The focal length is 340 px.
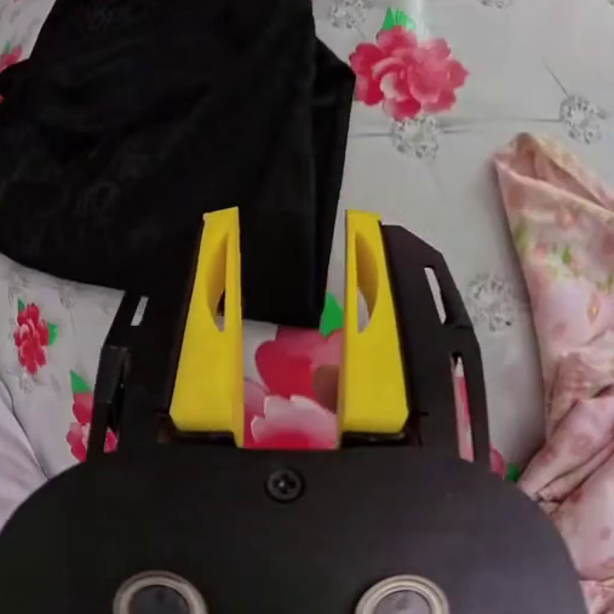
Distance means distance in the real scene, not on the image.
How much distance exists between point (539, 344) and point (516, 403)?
0.045 metres

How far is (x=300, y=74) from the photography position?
238 mm

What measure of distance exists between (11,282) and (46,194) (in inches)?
6.33

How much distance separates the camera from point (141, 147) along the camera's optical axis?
29.5cm

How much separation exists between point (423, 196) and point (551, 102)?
13.8cm

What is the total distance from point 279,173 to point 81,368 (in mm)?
315

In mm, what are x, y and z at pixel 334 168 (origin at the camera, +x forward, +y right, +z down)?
(247, 23, -105)

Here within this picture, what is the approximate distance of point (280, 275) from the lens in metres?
0.259

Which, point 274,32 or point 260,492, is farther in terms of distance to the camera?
point 274,32

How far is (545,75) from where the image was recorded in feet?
0.642

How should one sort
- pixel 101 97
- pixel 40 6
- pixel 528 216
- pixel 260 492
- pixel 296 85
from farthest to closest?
pixel 40 6
pixel 101 97
pixel 296 85
pixel 528 216
pixel 260 492

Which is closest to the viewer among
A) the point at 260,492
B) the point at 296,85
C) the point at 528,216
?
the point at 260,492

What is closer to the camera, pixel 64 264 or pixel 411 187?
pixel 411 187

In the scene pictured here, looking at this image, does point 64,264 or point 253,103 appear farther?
point 64,264

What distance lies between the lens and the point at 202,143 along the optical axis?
0.895 feet

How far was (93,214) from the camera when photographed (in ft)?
1.033

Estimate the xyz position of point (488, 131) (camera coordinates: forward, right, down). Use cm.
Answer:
(21.6, 14.3, -12.4)

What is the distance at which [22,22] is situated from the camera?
0.415 m

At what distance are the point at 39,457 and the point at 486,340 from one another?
1.851 feet

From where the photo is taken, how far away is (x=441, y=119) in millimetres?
225

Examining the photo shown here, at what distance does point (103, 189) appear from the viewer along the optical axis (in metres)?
0.310

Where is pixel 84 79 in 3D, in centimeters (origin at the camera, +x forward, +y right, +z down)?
(32.1, -30.3, -29.3)

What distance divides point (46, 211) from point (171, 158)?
21.6 centimetres
